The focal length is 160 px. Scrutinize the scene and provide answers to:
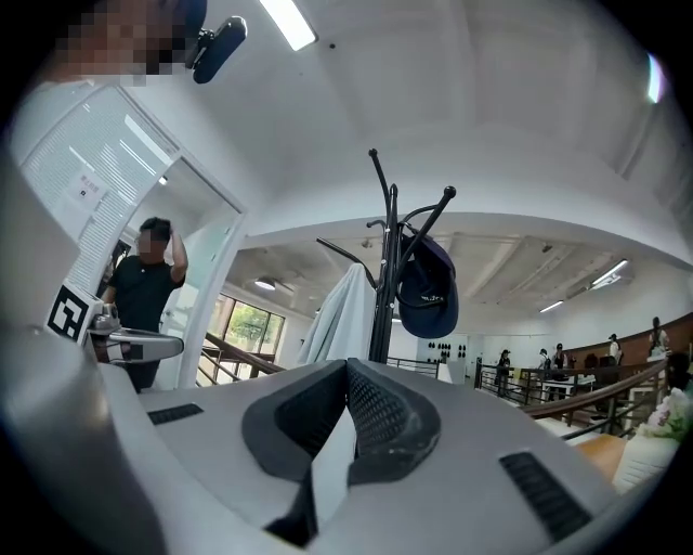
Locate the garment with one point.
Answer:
(344, 318)

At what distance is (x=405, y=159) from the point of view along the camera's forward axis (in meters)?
1.39

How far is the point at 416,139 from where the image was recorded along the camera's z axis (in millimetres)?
1495

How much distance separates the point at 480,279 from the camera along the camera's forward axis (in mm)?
3962

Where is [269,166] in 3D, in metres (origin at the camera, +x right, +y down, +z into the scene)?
(-1.048, -1.494, 1.846)

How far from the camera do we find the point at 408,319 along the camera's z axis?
36.0 cm

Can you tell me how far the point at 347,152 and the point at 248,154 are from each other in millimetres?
1237

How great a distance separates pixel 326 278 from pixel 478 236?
14.579 ft

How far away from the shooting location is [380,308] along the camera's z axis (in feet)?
1.06

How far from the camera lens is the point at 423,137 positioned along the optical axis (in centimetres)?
147.6

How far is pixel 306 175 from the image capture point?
189.2 cm

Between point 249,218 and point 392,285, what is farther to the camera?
point 249,218

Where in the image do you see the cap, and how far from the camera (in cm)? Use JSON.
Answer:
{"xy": [428, 292], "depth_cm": 38.2}

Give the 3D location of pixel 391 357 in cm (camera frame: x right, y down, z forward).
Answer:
(161.5, 290.0, 547.5)

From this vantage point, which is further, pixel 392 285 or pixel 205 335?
pixel 205 335

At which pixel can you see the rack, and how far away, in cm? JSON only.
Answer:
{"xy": [384, 283], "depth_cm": 34.5}

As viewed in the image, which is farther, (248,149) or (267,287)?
(267,287)

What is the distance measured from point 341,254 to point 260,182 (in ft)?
6.76

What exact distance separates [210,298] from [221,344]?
1.475 ft

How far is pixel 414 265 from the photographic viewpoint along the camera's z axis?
16.28 inches
